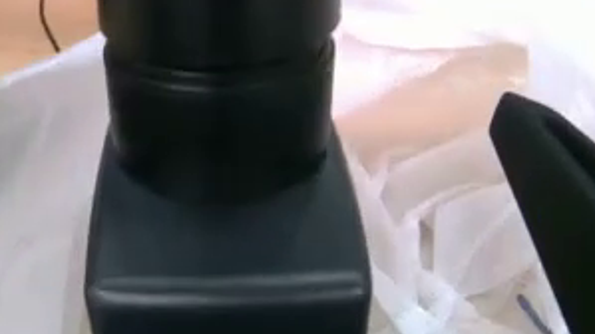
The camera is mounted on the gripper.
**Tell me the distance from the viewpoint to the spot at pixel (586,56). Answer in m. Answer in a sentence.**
Along the camera's viewing axis, the spot at pixel (586,56) is 0.206 metres out.

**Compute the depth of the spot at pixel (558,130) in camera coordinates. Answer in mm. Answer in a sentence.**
From where the picture was taken, the spot at pixel (558,130) is about 117 millimetres away.

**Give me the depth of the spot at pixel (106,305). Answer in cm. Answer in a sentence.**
The z-distance from the camera to the spot at pixel (106,305) is 7.3 centimetres.

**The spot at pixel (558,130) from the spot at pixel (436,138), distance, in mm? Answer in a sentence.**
In the real scene, the spot at pixel (558,130) and the spot at pixel (436,138) are separated by 147 millimetres, point to point.

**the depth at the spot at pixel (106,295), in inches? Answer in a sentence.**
Looking through the camera, the spot at pixel (106,295) is about 2.9 inches away.

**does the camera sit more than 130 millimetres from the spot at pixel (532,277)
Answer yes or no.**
Yes

